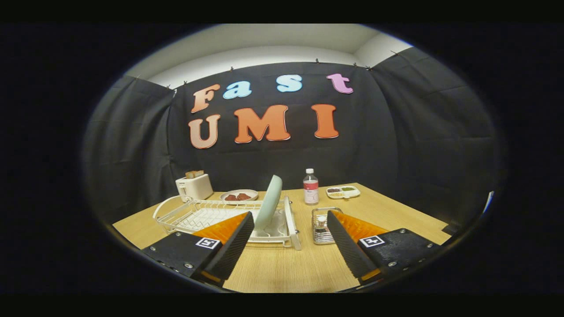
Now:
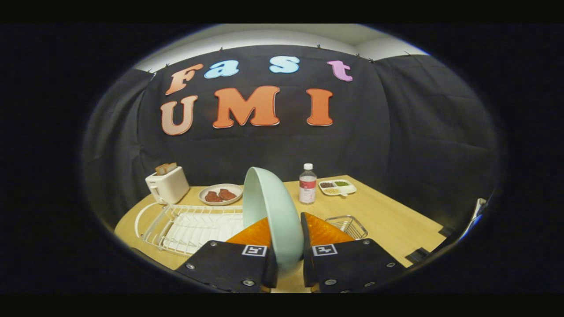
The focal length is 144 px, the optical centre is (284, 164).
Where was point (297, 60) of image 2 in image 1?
[299, 77]
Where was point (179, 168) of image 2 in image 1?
[206, 175]
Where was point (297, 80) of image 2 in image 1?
[302, 97]
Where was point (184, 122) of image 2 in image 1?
[210, 137]
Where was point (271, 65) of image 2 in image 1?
[278, 85]
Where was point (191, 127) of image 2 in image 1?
[217, 142]
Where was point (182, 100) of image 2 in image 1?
[207, 118]
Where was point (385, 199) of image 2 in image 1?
[388, 200]
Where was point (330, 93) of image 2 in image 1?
[333, 107]
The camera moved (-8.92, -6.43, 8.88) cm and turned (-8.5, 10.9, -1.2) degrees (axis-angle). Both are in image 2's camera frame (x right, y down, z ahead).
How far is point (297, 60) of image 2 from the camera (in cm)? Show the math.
Match in image 1: (299, 77)
Lens distortion: too large to triangulate
Depth by eye ≈ 62.1 cm
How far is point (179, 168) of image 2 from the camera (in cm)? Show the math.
Match in image 1: (206, 175)
Lens distortion: too large to triangulate
Depth by eye ≈ 54.4 cm
